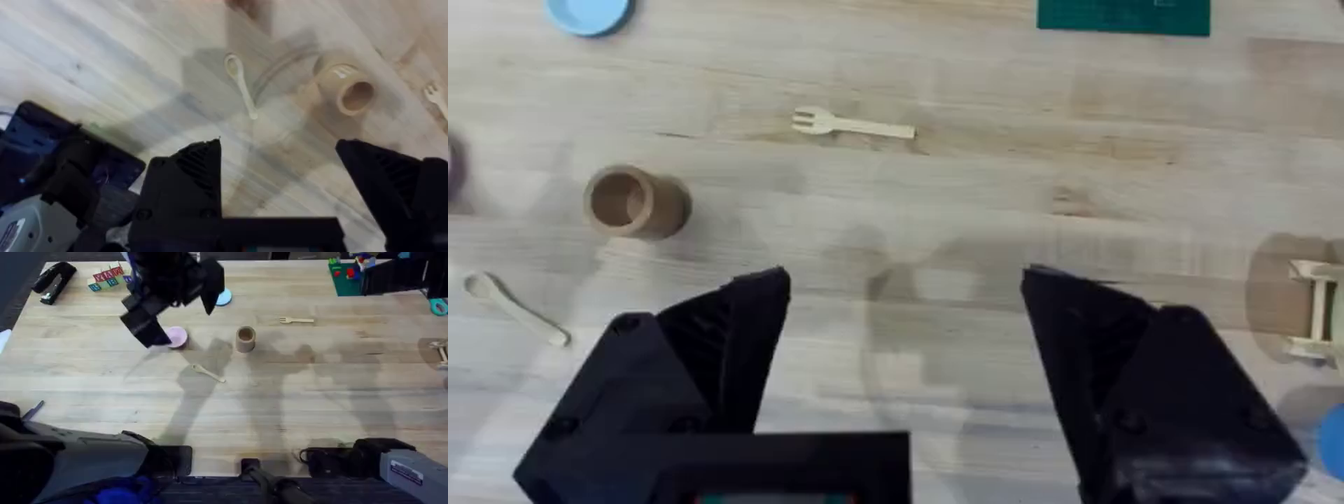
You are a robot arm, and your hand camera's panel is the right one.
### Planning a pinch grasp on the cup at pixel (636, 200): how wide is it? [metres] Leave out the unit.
0.055

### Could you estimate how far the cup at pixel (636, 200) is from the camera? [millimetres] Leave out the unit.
443

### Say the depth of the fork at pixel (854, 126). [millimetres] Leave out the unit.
471

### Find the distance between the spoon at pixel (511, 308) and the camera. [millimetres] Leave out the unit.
462

